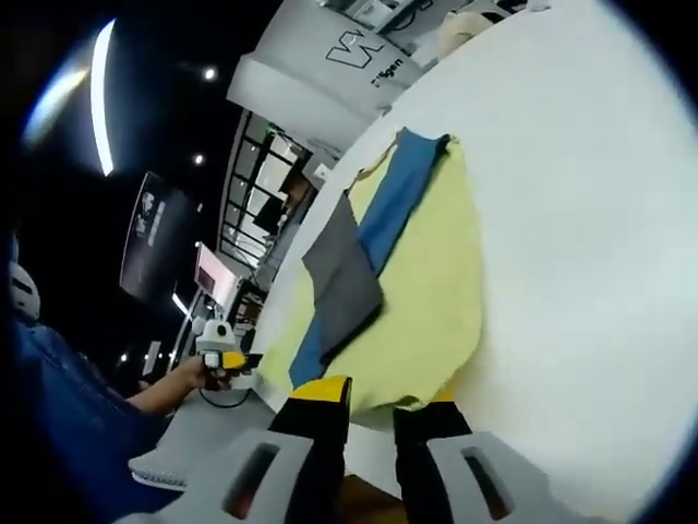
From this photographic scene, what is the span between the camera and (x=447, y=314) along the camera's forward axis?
123mm

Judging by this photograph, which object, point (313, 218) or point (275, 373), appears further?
point (313, 218)

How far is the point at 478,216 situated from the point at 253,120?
4.360 m

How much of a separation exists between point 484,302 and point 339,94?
3055 mm

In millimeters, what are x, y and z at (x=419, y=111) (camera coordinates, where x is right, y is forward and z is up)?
(128, 414, 361)

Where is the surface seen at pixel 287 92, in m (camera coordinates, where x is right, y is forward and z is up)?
(-0.904, 2.028, 2.175)

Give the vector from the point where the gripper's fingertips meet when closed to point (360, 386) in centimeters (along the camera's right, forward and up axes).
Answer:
(-1.3, 1.8, -2.4)

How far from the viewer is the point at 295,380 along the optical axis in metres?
0.230

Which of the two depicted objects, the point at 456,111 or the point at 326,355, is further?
the point at 456,111

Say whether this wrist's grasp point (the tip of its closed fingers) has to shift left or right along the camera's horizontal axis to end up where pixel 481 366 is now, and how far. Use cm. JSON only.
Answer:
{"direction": "right", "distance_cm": 4.4}

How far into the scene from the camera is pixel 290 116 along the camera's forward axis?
7.553ft

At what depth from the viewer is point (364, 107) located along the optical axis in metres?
2.304

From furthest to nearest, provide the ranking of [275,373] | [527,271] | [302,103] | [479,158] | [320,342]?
[302,103] → [275,373] → [320,342] → [479,158] → [527,271]

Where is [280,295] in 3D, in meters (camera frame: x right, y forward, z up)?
(-0.231, 0.622, -0.064)

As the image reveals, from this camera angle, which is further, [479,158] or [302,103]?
[302,103]

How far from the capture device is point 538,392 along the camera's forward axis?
6.2 cm

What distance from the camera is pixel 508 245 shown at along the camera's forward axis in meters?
0.110

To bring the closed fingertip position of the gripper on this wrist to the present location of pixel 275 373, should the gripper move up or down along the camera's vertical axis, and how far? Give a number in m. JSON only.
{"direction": "down", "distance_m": 0.105}

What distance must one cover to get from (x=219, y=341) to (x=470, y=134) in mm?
527

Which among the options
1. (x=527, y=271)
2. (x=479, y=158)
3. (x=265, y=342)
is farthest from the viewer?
(x=265, y=342)

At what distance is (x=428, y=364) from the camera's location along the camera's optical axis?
0.370ft

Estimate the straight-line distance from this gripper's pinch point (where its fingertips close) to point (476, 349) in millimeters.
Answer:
56

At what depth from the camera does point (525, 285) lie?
9.1 centimetres

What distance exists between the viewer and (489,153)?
6.17 inches

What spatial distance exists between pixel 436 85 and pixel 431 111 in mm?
207

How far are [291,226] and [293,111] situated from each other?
58.69 inches

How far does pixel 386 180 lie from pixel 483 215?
19.9 centimetres
